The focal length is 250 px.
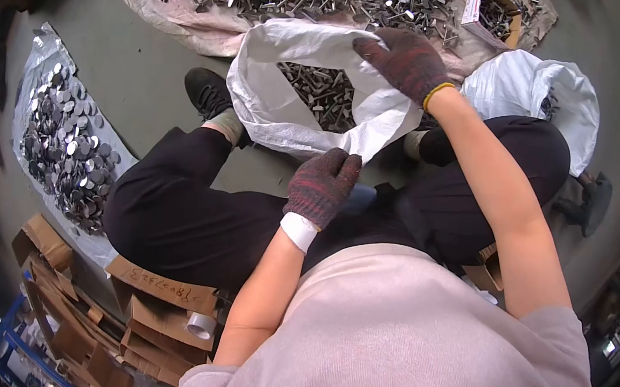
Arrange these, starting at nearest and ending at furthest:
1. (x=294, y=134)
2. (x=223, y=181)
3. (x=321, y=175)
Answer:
(x=321, y=175)
(x=294, y=134)
(x=223, y=181)

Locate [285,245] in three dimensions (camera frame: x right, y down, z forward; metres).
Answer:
(-0.032, 0.067, 0.319)

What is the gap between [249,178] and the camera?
67.5 cm

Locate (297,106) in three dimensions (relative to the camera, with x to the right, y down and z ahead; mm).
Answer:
(-25, -177, 494)

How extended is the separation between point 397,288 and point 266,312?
0.573ft

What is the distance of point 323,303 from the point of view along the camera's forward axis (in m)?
0.26

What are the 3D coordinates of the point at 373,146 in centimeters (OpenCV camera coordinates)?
(10.0, -7.4, 38.8)

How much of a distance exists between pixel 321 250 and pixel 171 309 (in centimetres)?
67.2

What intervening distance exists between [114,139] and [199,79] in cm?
40.9

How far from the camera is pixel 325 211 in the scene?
31.8cm

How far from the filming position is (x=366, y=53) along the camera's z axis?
264 millimetres

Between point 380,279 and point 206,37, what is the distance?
2.059 ft

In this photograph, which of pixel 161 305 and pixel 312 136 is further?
pixel 161 305

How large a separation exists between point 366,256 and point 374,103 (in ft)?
0.74

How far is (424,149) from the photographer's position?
481 mm

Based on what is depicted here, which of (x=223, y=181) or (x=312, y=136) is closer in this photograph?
(x=312, y=136)

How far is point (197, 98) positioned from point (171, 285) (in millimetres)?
490

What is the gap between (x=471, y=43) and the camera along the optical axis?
1.613 feet

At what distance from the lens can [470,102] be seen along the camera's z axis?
1.755 feet

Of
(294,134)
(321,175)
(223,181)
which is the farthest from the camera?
(223,181)

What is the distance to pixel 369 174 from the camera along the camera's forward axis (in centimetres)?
68.1

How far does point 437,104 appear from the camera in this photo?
23.6 centimetres
